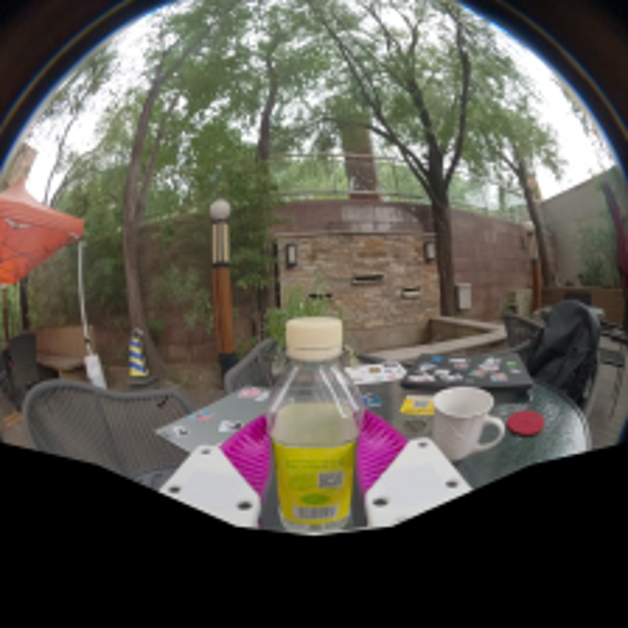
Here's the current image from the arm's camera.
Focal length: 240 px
The depth of the surface at (155, 220) minus the depth of the surface at (478, 421) comes out to 2.30 metres.
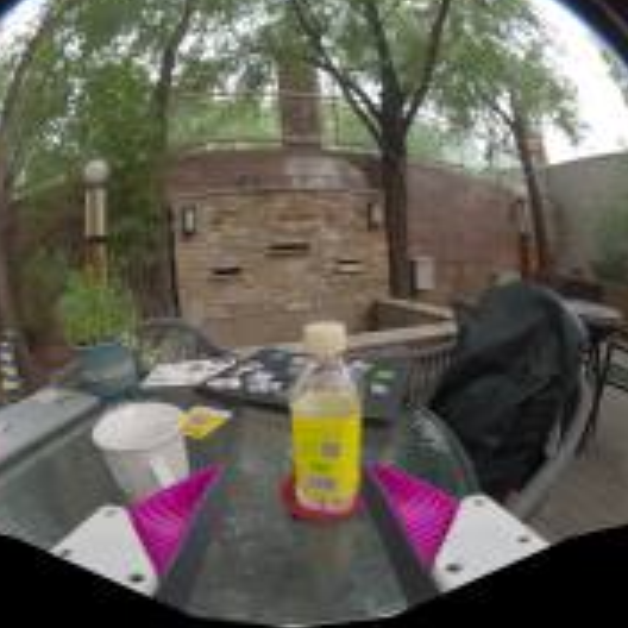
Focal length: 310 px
The depth of the surface at (508, 237) minus the depth of the surface at (297, 180) comes out to 0.82 metres.
